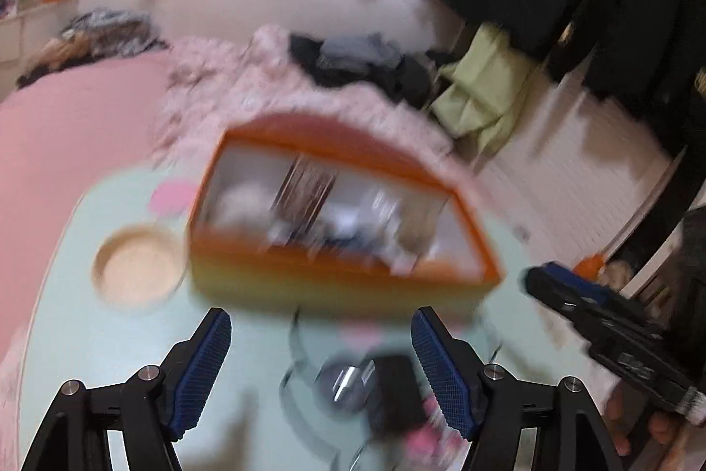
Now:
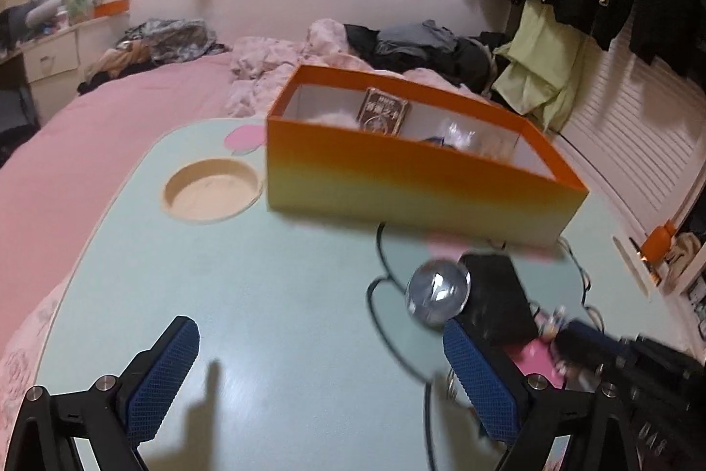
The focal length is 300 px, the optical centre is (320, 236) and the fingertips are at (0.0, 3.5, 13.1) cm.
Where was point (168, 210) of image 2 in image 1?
[100, 292]
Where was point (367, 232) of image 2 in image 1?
[284, 317]
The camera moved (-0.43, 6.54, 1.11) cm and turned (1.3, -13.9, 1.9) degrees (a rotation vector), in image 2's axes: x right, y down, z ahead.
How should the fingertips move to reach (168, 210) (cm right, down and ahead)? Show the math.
In image 1: (100, 292)
Lens distortion: too large to triangulate
Depth ≈ 18.8 cm
Right of the camera ≈ -10.5 cm
Down from the camera ≈ -1.9 cm
From the fingertips = (right, down, depth) - fingertips = (-10.5, -1.9, 18.8) - (0.0, 3.5, 13.1) = (-10.5, -5.4, 5.7) cm
Would the fingertips close on that exact spot? no
